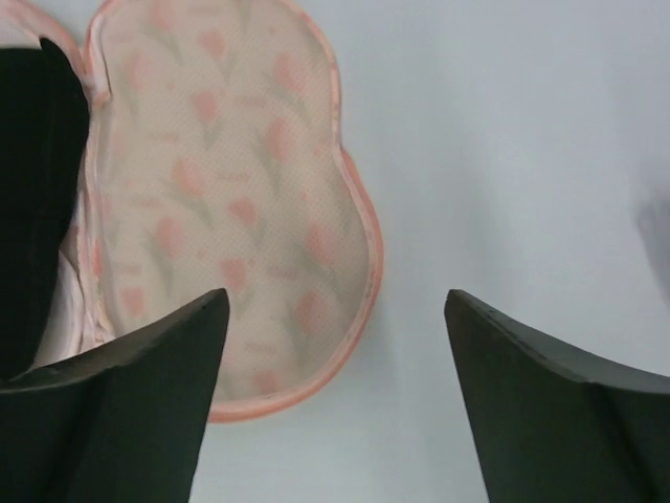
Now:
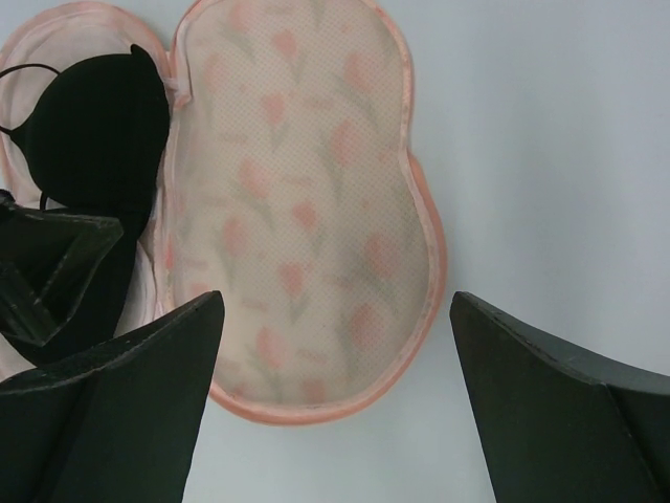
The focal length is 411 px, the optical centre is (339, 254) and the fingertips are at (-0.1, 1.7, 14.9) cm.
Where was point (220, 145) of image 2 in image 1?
[149, 144]
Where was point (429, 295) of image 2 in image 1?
[371, 276]
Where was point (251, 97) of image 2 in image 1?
[180, 96]
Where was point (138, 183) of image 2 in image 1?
[55, 187]
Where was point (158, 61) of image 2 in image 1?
[71, 56]
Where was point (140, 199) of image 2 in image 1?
[59, 204]
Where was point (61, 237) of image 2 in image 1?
out of view
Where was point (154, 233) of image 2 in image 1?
[77, 239]
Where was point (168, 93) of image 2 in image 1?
[85, 91]
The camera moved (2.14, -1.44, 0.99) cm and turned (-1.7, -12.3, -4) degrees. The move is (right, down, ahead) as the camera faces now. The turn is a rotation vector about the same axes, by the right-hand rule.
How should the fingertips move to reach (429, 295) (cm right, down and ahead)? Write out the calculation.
Same point in image 1: (371, 276)
Lens distortion: small
Without the rotation = (371, 276) rotated by (1.7, 12.3, 4) degrees = (461, 270)
Parallax in x = 461 - 429 = 32 px
Pixels from centre = 461 - 339 = 122 px
Depth = (focal length × move right - pixels from centre × move ahead) / parallax = (411 × 2.14 - 122 × 0.99) / 32 = (879.54 - 120.78) / 32 = 758.76 / 32 = 23.7 cm
Right of the camera = (x - centre x) × depth / focal length = (429 - 339) × 23.7 / 411 = 5.2 cm
Down from the camera = (y - centre y) × depth / focal length = (295 - 254) × 23.7 / 411 = 2.4 cm
From the fingertips = (right, down, depth) - fingertips = (5.2, 2.4, 23.7) - (-0.1, 1.7, 14.9) = (5.3, 0.7, 8.8) cm
Between the fingers? no
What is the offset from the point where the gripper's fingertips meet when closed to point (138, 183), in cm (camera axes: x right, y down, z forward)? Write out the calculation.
Same point in image 1: (55, 187)
Lens distortion: small
Without the rotation = (55, 187) rotated by (1.7, 12.3, 4) degrees = (174, 168)
Parallax in x = 174 - 138 = 36 px
Pixels from centre = 174 - 339 = -165 px
Depth = (focal length × move right - pixels from centre × move ahead) / parallax = (411 × 2.14 - (-165) × 0.99) / 36 = (879.54 - (-163.35)) / 36 = 1042.89 / 36 = 29.0 cm
Right of the camera ≈ -14.3 cm
Down from the camera ≈ -5.0 cm
From the fingertips = (right, down, depth) - fingertips = (-14.3, -5.0, 29.0) - (-0.1, 1.7, 14.9) = (-14.2, -6.7, 14.1) cm
Between the fingers? no
